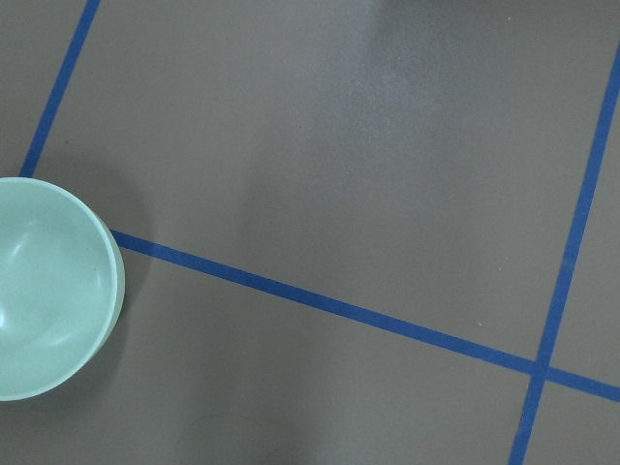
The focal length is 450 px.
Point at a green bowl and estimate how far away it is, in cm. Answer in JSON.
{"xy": [61, 262], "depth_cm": 32.0}
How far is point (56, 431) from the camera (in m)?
0.317
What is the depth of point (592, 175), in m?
0.330
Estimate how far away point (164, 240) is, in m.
0.329
